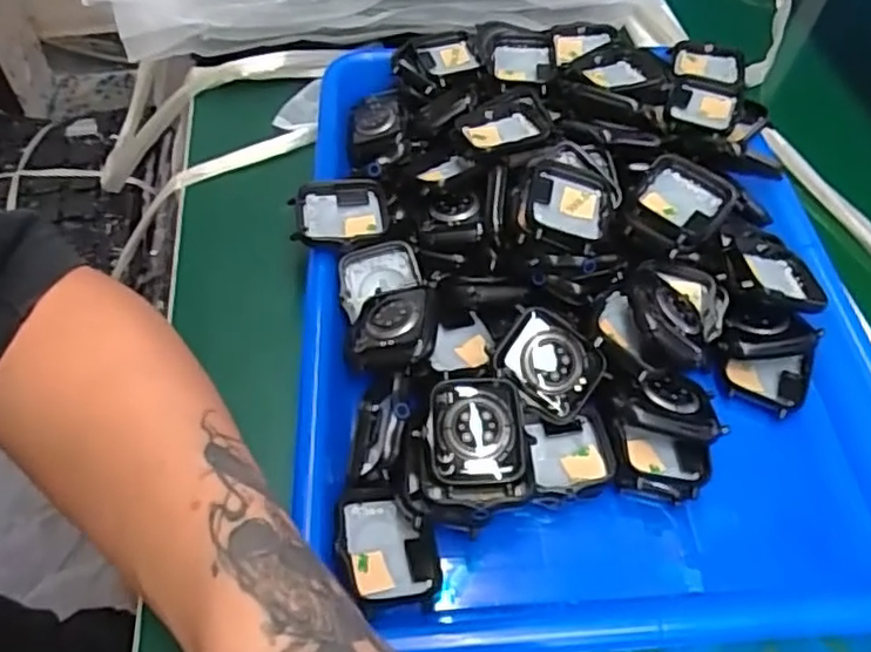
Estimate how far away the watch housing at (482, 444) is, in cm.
28.1
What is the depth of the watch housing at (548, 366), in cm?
30.2
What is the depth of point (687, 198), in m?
0.33
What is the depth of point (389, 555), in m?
0.28
